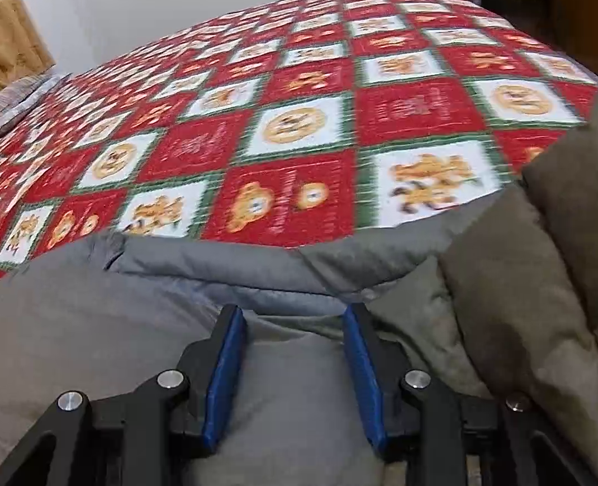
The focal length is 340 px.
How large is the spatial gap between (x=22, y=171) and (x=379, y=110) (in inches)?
23.52

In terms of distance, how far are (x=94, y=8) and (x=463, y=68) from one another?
244.9 centimetres

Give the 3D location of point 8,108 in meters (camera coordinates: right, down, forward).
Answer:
(-1.193, -0.533, 0.952)

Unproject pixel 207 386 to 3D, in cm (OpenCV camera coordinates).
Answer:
(-2.2, 3.5, 7.7)

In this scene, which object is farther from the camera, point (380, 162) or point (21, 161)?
point (21, 161)

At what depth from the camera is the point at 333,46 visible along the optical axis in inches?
15.17

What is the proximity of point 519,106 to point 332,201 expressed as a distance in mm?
179

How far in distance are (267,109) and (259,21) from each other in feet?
1.800

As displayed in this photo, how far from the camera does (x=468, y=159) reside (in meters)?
0.193

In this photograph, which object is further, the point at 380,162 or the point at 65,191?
the point at 65,191

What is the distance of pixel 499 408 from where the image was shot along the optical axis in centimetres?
6.5

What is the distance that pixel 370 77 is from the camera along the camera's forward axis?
29.4 centimetres

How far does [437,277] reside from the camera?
4.71 inches

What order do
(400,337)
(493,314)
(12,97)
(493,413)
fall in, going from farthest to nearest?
(12,97) → (400,337) → (493,314) → (493,413)

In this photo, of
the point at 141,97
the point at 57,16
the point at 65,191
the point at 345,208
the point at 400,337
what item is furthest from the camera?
the point at 57,16

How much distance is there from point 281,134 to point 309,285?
0.507 feet

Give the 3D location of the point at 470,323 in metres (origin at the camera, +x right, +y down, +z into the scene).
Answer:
(0.055, 0.026, 0.098)

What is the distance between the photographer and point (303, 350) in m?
0.116

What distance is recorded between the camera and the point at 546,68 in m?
0.252

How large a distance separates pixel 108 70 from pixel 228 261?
1102 millimetres

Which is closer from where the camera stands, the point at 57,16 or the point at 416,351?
the point at 416,351

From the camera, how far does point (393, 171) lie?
20.0 cm

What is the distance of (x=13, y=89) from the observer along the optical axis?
39.43 inches
